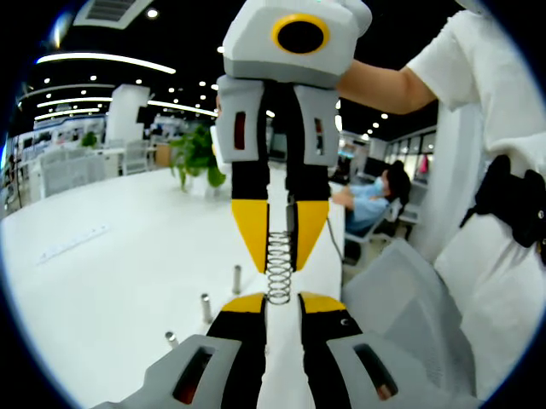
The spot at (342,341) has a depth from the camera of 5.2 centimetres.
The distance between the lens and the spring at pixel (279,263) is 11.1 centimetres.
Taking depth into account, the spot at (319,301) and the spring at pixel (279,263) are 3.6 centimetres apart.
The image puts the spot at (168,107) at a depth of 444.0 centimetres.
